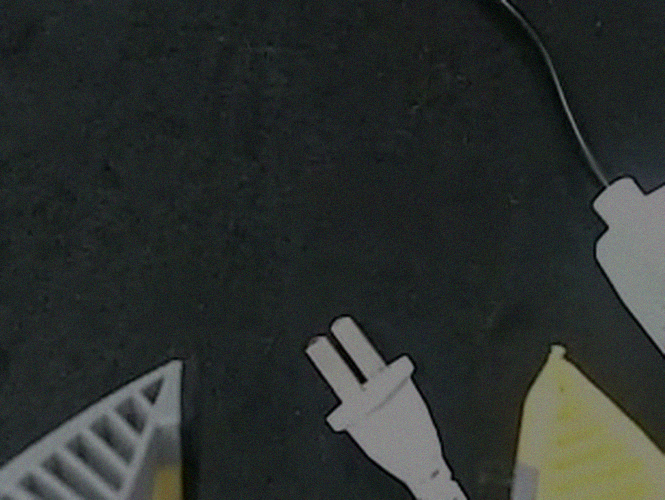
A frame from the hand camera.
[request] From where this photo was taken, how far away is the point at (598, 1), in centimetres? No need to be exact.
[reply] about 28 cm
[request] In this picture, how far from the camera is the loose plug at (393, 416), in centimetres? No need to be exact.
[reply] about 22 cm
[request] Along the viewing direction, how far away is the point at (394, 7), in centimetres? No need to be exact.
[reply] about 27 cm
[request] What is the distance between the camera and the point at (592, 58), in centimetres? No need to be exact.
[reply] about 27 cm
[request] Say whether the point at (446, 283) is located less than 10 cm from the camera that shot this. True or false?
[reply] false
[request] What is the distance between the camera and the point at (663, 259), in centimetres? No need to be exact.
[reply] about 23 cm
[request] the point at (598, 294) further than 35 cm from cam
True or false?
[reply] false
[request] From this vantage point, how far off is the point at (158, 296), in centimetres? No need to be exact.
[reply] about 23 cm
